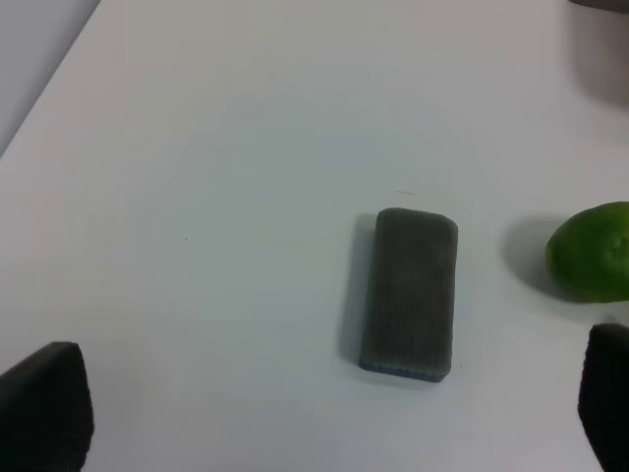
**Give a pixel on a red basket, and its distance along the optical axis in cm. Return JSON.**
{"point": null, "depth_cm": null}

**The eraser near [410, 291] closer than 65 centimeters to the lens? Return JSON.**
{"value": true}

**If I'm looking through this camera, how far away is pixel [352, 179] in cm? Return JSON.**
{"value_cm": 39}

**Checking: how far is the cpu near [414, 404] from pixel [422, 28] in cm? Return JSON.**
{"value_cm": null}

